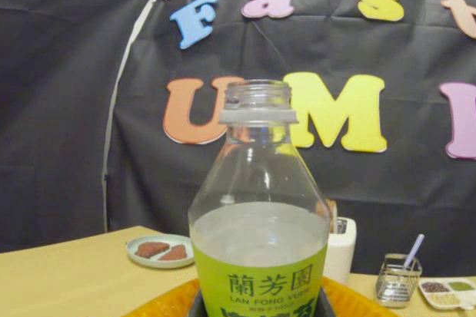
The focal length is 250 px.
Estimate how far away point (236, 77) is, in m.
0.807
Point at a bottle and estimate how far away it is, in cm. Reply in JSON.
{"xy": [257, 214], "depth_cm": 9.3}
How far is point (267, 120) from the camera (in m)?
0.099
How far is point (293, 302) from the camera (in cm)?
9.8
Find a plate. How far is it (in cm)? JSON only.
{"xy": [172, 239], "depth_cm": 63.9}
